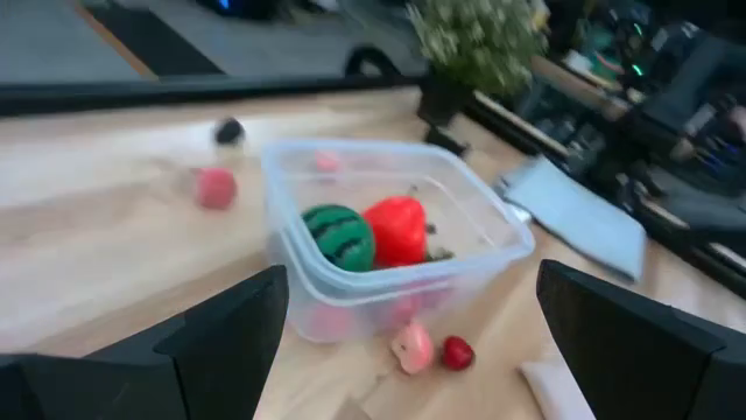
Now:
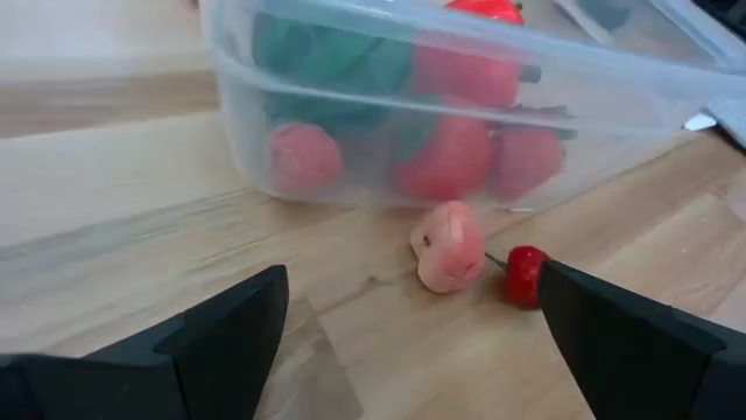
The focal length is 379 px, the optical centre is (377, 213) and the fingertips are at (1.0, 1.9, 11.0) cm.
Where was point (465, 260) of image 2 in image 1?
[426, 354]
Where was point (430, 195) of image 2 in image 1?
[397, 319]
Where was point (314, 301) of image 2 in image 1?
[355, 397]
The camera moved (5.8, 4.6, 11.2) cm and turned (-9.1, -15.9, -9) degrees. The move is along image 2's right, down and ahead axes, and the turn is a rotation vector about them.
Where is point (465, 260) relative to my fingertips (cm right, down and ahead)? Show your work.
Same point in image 1: (426, 354)
Lens distortion: small
Corrected for the turn = (426, 354) rotated by (9.1, 15.9, 9) degrees = (515, 310)
Parallax in x = 515 - 465 = 50 px
Pixels from centre = 515 - 377 = 138 px
Depth = (focal length * move right - pixels from centre * move ahead) / parallax = (379 * 5.8 - 138 * 11.2) / 50 = (2198.2 - 1545.6) / 50 = 652.6 / 50 = 13.1 cm
Right of the camera = (x - centre x) * depth / focal length = (465 - 377) * 13.1 / 379 = 3.0 cm
Down from the camera = (y - centre y) * depth / focal length = (260 - 213) * 13.1 / 379 = 1.6 cm
From the fingertips = (right, down, depth) - fingertips = (3.0, 1.6, 13.1) - (1.0, 1.9, 11.0) = (2.0, -0.3, 2.1) cm
Between the fingers? no
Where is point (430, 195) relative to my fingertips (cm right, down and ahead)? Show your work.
Same point in image 1: (397, 319)
Lens distortion: small
Corrected for the turn = (397, 319) rotated by (9.1, 15.9, 9) degrees = (491, 270)
Parallax in y = 270 - 195 = 75 px
Pixels from centre = 270 - 213 = 57 px
Depth = (focal length * move down - pixels from centre * move ahead) / parallax = (379 * 4.6 - 57 * 11.2) / 75 = (1743.4 - 638.4) / 75 = 1105 / 75 = 14.7 cm
Right of the camera = (x - centre x) * depth / focal length = (430 - 377) * 14.7 / 379 = 2.1 cm
Down from the camera = (y - centre y) * depth / focal length = (195 - 213) * 14.7 / 379 = -0.7 cm
From the fingertips = (right, down, depth) - fingertips = (2.1, -0.7, 14.7) - (1.0, 1.9, 11.0) = (1.1, -2.6, 3.7) cm
Between the fingers? no
